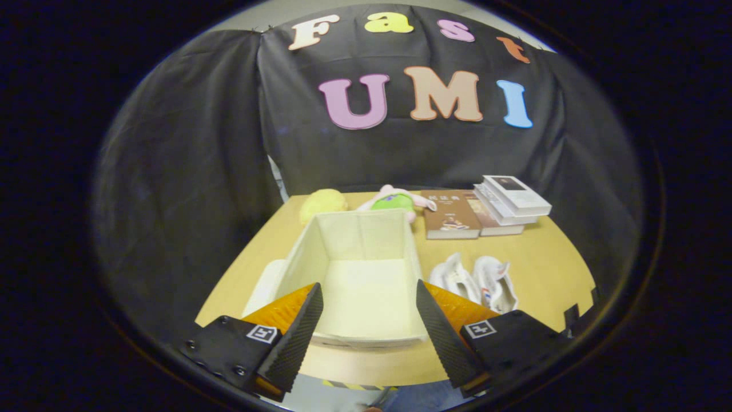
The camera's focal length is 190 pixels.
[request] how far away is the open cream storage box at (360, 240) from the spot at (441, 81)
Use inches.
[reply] 33.5
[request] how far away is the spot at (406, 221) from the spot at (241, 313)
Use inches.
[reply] 18.6
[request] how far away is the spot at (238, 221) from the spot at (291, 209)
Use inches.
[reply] 10.0
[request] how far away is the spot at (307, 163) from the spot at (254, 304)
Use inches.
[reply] 30.9
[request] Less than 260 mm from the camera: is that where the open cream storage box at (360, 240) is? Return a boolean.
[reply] false
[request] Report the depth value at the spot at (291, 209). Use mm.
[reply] 774
